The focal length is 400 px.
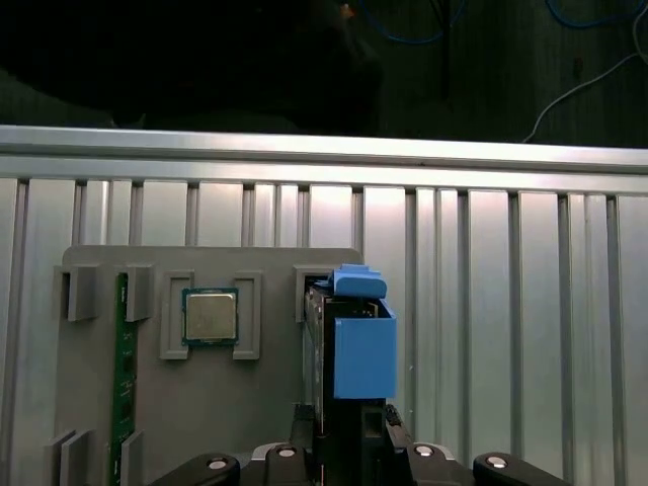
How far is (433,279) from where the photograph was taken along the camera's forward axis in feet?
0.96

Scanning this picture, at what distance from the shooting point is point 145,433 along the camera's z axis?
26.4 centimetres

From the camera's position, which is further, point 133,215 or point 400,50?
point 400,50

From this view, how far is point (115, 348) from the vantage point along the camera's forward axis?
24.4cm

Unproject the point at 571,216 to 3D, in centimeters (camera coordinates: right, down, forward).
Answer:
(18.9, -2.4, 30.4)

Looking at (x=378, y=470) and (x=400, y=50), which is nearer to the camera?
(x=378, y=470)

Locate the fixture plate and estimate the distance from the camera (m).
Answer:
[203,404], 0.267 m

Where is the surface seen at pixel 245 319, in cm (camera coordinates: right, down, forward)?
(-5.2, 4.8, 26.6)

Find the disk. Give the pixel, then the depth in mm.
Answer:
(361,345), 126 mm

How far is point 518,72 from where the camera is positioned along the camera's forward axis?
45.26 inches

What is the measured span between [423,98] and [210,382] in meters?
1.04

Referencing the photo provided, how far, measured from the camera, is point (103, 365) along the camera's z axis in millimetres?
264

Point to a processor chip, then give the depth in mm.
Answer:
[209, 316], 259 mm

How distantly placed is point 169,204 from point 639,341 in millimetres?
363

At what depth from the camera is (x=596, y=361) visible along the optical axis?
29.7 cm

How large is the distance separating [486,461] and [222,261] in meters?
0.21

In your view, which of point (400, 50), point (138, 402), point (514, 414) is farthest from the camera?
point (400, 50)

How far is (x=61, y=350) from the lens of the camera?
0.26 meters

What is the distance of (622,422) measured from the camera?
295mm

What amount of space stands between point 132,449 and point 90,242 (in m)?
0.14

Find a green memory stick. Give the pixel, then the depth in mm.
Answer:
(125, 375), 252 mm
